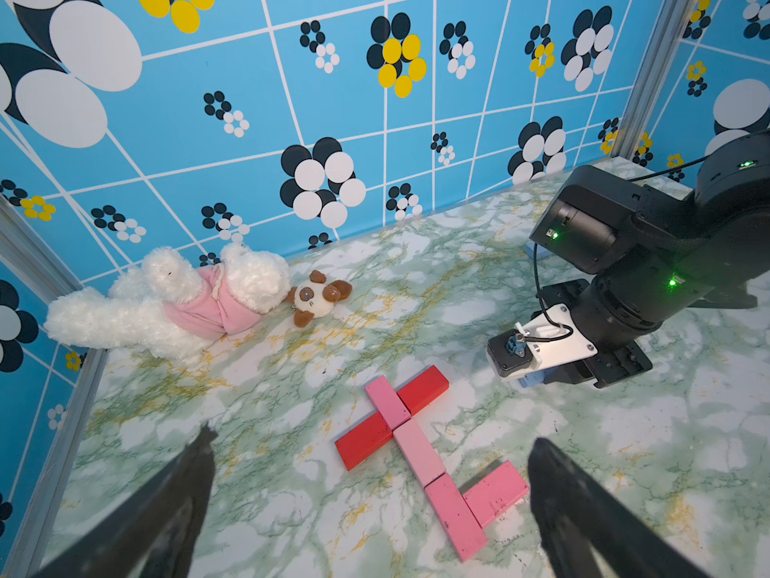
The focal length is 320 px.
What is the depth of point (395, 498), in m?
0.335
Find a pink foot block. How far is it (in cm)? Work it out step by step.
Pixel: (501, 488)
Edge pixels: (472, 512), (519, 475)
Span in pixels = sqrt((519 - 472)^2 + (512 - 475)^2) = 60 px
Real span: about 5.9 cm
Distance from the camera = focal length * real span / span in pixels = 320 * 5.9 / 60 = 31.5 cm
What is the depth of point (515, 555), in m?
0.296
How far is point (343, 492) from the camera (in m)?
0.345
